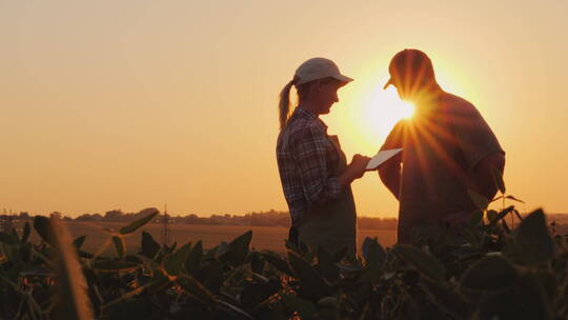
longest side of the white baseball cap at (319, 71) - 1 ft
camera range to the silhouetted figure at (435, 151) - 14 ft
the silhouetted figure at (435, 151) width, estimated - 2 ft
